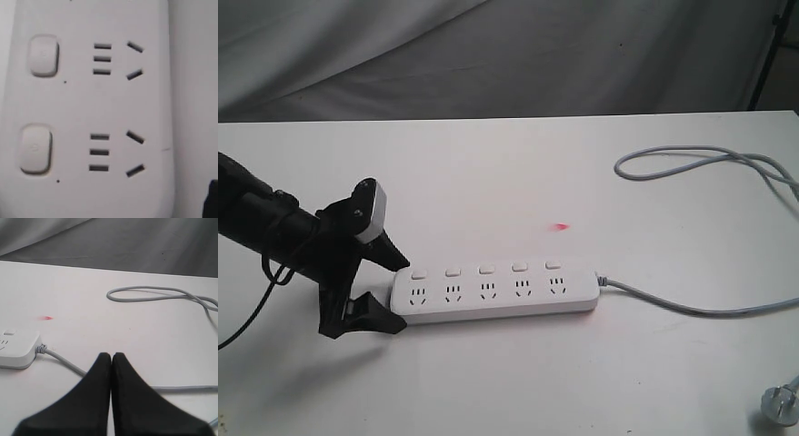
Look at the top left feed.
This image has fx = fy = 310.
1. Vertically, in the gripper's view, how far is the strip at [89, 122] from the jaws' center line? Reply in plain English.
In the gripper's frame, the strip at [89, 122] sits relative to its pointing line, up or down, at 31 mm up.
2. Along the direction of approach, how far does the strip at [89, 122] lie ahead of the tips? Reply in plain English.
Projected onto the approach axis, the distance from the fingertips to the strip at [89, 122] comes to 21 mm.
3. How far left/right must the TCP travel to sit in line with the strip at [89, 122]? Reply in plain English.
Lining my fingers up with the strip at [89, 122] takes a sideways move of 4 mm left.
